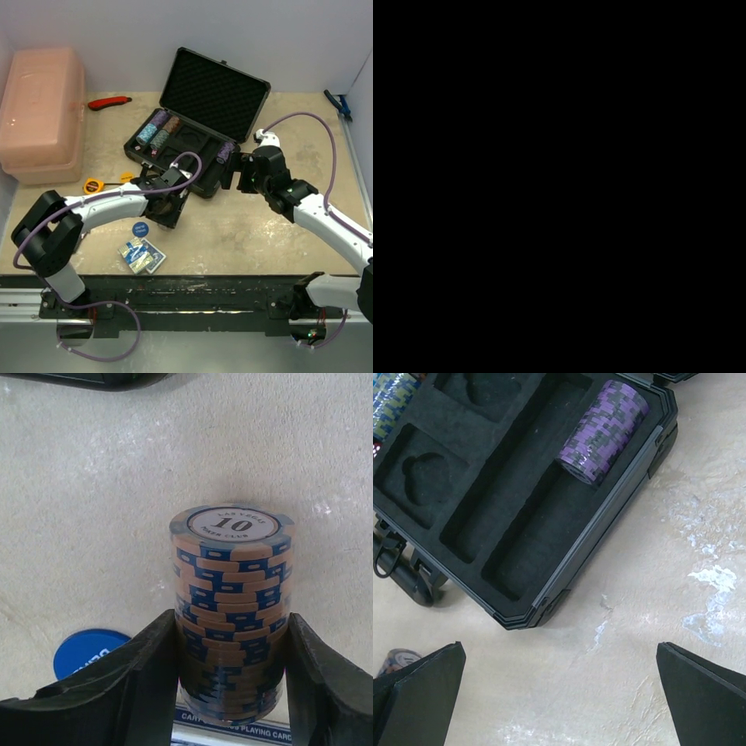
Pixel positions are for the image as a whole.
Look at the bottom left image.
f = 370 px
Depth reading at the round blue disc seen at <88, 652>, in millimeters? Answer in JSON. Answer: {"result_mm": 189}
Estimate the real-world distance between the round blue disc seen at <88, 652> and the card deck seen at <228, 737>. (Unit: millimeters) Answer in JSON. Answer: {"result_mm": 83}
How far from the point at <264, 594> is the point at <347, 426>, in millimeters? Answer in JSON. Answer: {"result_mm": 73}
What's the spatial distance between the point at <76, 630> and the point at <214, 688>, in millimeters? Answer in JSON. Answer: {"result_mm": 91}
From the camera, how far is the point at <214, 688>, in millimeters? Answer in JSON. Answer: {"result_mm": 121}
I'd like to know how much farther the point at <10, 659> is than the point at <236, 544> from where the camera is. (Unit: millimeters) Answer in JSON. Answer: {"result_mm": 100}
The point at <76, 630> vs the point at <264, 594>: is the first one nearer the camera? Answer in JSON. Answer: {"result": false}
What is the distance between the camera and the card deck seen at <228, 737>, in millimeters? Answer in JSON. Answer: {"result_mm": 189}
